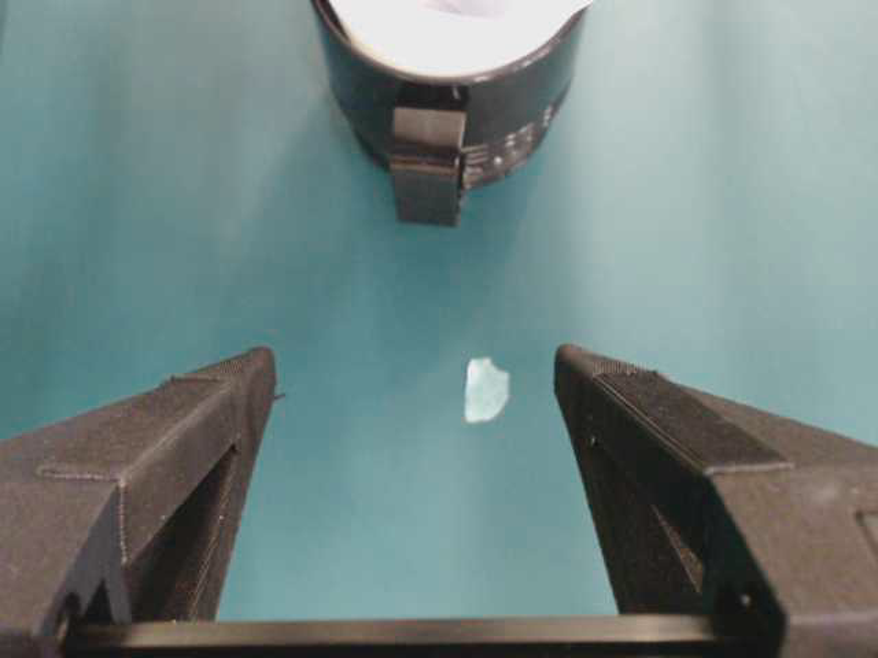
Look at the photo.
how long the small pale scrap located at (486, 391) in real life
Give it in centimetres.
1.9 centimetres.
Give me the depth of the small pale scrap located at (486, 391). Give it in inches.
9.6 inches.
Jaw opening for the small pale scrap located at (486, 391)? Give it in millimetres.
13 millimetres.
